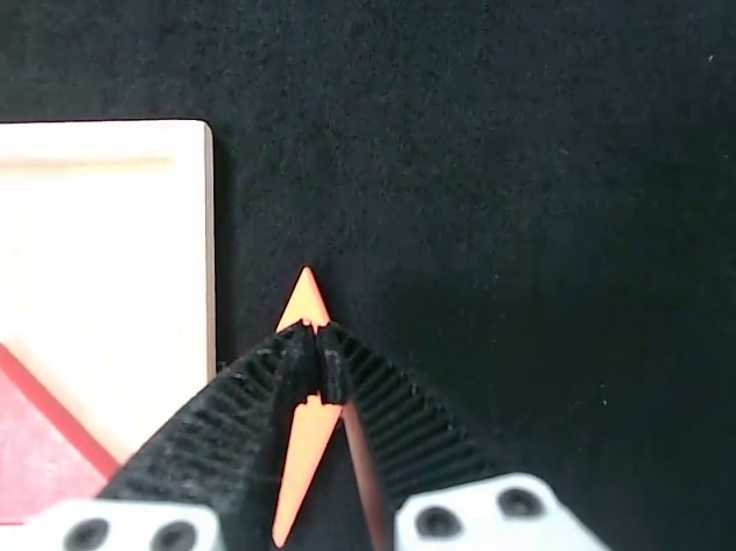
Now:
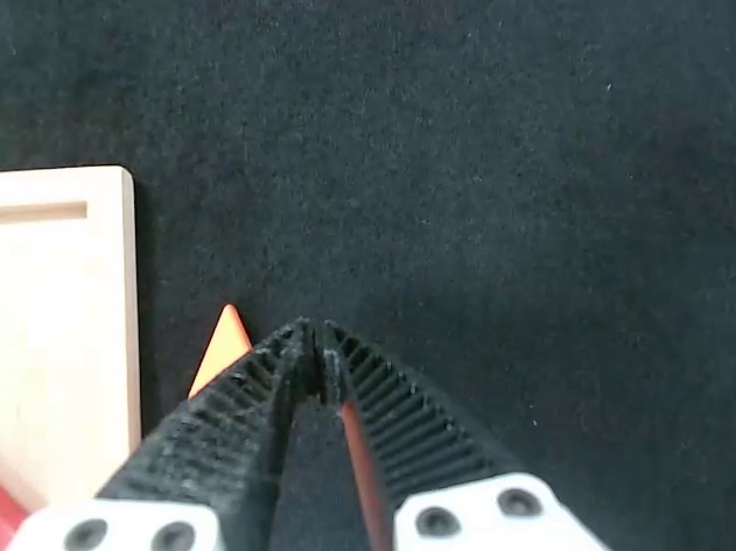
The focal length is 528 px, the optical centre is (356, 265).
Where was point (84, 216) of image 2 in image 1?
[166, 169]
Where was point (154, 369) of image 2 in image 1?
[230, 326]
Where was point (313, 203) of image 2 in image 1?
[392, 168]
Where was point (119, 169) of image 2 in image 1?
[201, 124]
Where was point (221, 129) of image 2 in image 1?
[302, 87]
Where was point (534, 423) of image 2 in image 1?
[607, 403]
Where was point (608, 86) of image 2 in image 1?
[708, 60]
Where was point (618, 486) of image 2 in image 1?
[686, 470]
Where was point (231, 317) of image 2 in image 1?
[308, 279]
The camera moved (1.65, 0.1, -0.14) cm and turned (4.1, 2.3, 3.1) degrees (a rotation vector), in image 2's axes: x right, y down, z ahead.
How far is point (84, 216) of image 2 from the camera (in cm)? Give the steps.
Match in image 1: (166, 169)
Lens distortion: small
With the camera's turn undone = (166, 169) rotated by (-4.1, -2.3, -3.1) degrees = (140, 217)
Shift in x = 140 - 84 = 56 px
Pixels from centre = 140 - 356 = -216 px
Depth = (focal length * move right - pixels from centre * move ahead) / shift = (528 * 1.65 - (-216) * (-0.14)) / 56 = (871.2 - 30.24) / 56 = 840.96 / 56 = 15.0 cm
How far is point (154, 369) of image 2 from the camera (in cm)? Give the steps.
Match in image 1: (230, 326)
Lens distortion: small
With the camera's turn undone = (230, 326) rotated by (-4.1, -2.3, -3.1) degrees = (210, 373)
Shift in x = 210 - 154 = 56 px
Pixels from centre = 210 - 356 = -146 px
Depth = (focal length * move right - pixels from centre * move ahead) / shift = (528 * 1.65 - (-146) * (-0.14)) / 56 = (871.2 - 20.44) / 56 = 850.76 / 56 = 15.2 cm
